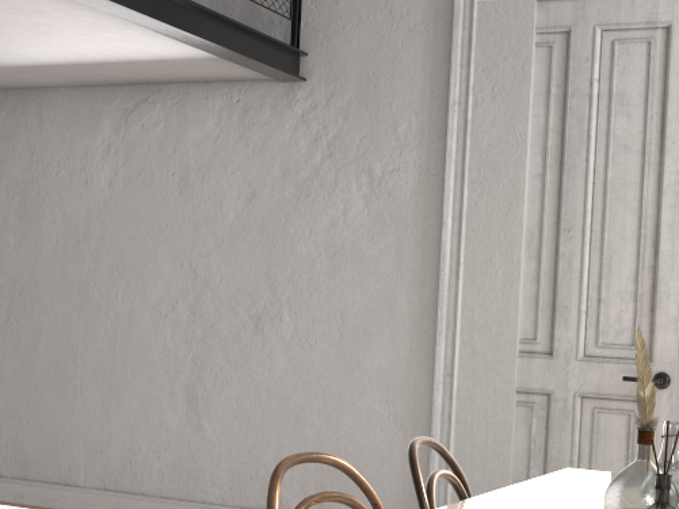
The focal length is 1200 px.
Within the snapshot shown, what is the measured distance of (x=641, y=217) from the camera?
5.63m

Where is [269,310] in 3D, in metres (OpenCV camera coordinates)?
(-0.38, 0.30, 6.52)

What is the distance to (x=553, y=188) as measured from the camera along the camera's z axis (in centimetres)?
585

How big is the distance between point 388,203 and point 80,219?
1.98 m

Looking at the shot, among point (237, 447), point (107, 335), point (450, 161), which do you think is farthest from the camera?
point (107, 335)

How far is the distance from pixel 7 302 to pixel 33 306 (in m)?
0.20

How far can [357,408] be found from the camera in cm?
623

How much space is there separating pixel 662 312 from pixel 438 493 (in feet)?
4.75

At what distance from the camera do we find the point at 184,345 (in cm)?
676

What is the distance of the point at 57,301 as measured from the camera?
23.6 feet

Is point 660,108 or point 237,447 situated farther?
point 237,447

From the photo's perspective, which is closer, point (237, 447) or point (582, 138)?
point (582, 138)

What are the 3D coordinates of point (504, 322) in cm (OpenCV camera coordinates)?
(82, 34, 588)

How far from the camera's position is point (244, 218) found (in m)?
6.63

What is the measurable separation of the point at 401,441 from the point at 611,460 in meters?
1.09

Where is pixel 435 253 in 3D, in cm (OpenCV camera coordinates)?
(49, 0, 608)

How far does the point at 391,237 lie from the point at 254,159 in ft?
3.09

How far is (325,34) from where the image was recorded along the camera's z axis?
6.47 meters

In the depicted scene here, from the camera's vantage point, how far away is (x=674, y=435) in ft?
9.20

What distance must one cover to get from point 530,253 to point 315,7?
1799 mm

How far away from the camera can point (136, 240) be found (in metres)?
6.96

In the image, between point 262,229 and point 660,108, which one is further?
point 262,229

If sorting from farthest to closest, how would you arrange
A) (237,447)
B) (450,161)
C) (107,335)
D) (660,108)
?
(107,335) → (237,447) → (450,161) → (660,108)
